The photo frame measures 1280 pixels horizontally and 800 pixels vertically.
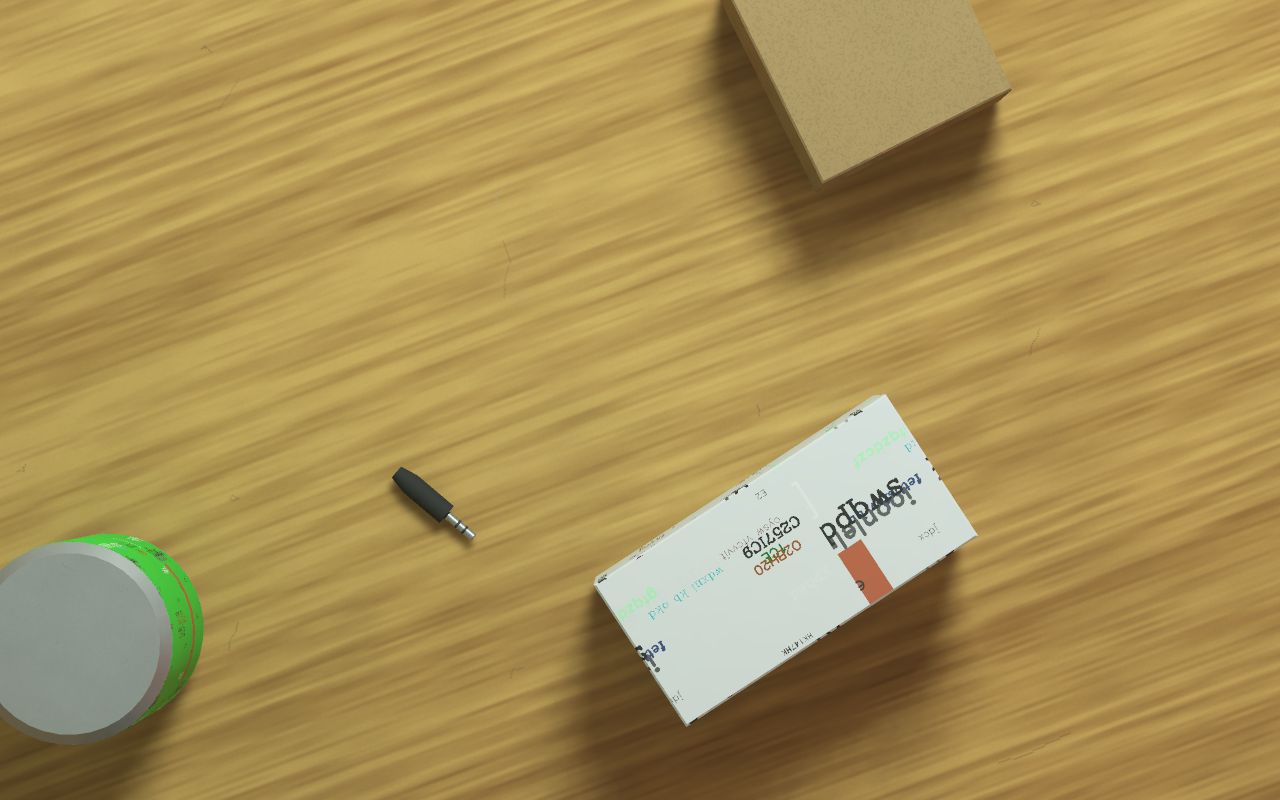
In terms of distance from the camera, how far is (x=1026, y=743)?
1.528 metres

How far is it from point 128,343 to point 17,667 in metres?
0.165

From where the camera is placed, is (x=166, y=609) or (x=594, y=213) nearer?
(x=166, y=609)

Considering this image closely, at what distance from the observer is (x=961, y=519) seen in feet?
4.753

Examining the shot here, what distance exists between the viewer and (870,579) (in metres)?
1.449

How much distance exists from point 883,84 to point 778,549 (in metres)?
0.180

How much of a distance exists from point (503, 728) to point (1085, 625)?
0.759 feet

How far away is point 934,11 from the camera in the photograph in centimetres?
147.1

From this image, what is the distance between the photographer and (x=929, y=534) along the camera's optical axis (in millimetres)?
1449

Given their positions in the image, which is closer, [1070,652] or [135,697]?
[135,697]

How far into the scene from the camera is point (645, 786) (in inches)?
60.14

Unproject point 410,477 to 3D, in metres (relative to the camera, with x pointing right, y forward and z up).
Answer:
(-0.089, 1.520, -0.030)

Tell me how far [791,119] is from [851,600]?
18.3 cm

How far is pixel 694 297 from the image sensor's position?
1529mm

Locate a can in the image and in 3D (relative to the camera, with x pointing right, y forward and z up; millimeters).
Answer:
(94, 637), at (-198, 1418, -86)

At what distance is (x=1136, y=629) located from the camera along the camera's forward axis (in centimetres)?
152.8

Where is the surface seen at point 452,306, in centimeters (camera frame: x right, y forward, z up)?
(-7.3, 152.9, 3.7)
